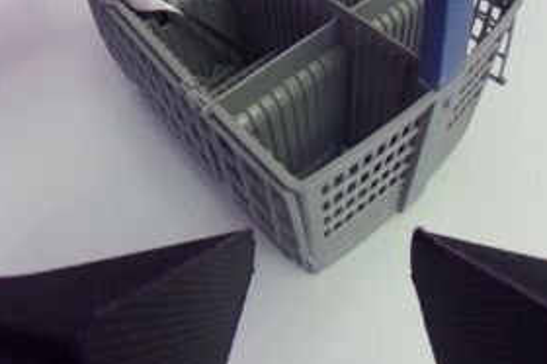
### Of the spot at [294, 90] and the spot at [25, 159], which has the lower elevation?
spot at [25, 159]

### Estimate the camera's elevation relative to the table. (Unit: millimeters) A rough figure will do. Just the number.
247

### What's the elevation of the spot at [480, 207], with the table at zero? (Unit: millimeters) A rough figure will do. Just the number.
0

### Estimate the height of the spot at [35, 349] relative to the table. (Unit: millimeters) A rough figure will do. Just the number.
205

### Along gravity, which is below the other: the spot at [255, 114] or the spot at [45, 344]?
spot at [255, 114]

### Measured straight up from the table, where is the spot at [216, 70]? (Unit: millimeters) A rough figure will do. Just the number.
33

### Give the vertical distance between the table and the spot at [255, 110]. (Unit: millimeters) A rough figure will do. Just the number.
94

